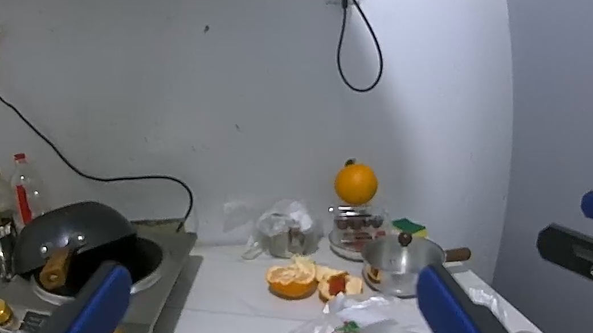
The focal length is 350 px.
### Seen from the camera, in which direction would pushing the whole orange seen at (355, 184) sideways never bring it nearer to the black wok seen at (74, 246): right or left?
Right

### If the image were spun half a turn in its own plane, would the whole orange seen at (355, 184) lie to the right or left of the black wok seen at (74, 246)?
Left

